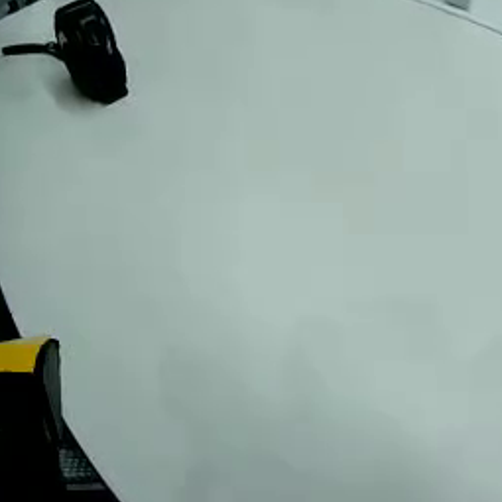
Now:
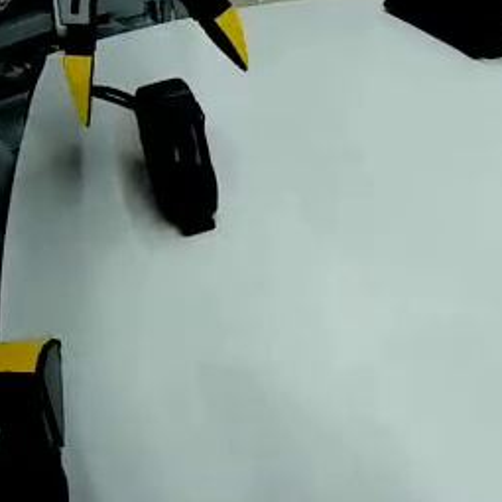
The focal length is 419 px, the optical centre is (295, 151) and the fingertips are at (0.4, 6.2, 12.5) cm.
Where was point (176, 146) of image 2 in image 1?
[92, 40]
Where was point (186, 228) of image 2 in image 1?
[106, 99]
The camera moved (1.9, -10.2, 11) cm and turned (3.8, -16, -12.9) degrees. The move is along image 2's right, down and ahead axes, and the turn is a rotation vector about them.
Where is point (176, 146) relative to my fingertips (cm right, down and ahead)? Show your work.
Same point in image 1: (92, 40)
Lens distortion: too large to triangulate
Depth by eye ≈ 26.7 cm
Right of the camera ≈ -7.8 cm
Down from the camera ≈ -0.3 cm
From the fingertips = (right, down, depth) - fingertips = (-7.8, -0.3, 26.7) - (0.4, 6.2, 12.5) = (-8.2, -6.5, 14.2) cm
Would closing now pinch that exact spot? no
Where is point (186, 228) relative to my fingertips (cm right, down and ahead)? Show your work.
Same point in image 1: (106, 99)
Lens distortion: too large to triangulate
Depth by eye ≈ 28.3 cm
Right of the camera ≈ -7.6 cm
Down from the camera ≈ 5.4 cm
From the fingertips = (right, down, depth) - fingertips = (-7.6, 5.4, 28.3) - (0.4, 6.2, 12.5) = (-8.0, -0.8, 15.8) cm
Would closing now pinch that exact spot? no
